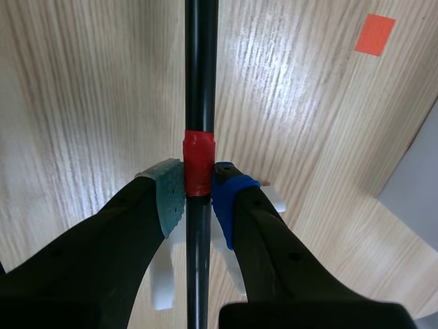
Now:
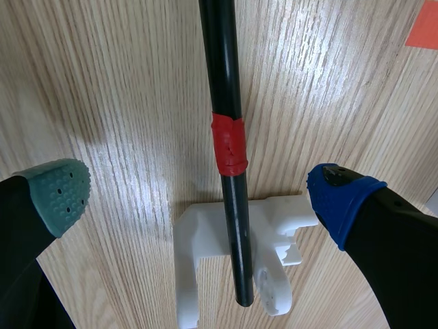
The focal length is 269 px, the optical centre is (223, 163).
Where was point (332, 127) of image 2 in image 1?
[296, 121]
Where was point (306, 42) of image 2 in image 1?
[273, 41]
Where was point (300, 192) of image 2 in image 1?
[268, 183]
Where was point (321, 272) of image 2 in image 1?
hidden
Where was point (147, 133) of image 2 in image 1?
[125, 119]
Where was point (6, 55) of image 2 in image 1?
out of view
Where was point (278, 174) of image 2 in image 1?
[248, 165]
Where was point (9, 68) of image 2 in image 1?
out of view
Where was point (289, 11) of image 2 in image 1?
[258, 12]
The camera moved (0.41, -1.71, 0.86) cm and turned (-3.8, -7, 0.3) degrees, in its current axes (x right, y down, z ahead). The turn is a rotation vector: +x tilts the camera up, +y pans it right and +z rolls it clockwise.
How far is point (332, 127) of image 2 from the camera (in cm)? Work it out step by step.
In image 1: (296, 121)
Lens distortion: small
Corrected for the turn = (296, 121) rotated by (3.8, 7, -0.3) degrees = (334, 100)
Shift in y = 100 - 127 = -27 px
Pixels from centre = 100 - 163 = -63 px
Depth = (focal length × move down - pixels from centre × move ahead) / shift = (269 × (-1.71) - (-63) × 0.86) / (-27) = (-459.99 - (-54.18)) / (-27) = -405.81 / (-27) = 15.0 cm
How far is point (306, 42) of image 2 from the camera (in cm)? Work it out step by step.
In image 1: (273, 41)
Lens distortion: small
Corrected for the turn = (273, 41) rotated by (3.8, 7, -0.3) degrees = (310, 14)
Shift in y = 14 - 42 = -28 px
Pixels from centre = 14 - 163 = -149 px
Depth = (focal length × move down - pixels from centre × move ahead) / shift = (269 × (-1.71) - (-149) × 0.86) / (-28) = (-459.99 - (-128.14)) / (-28) = -331.85 / (-28) = 11.9 cm
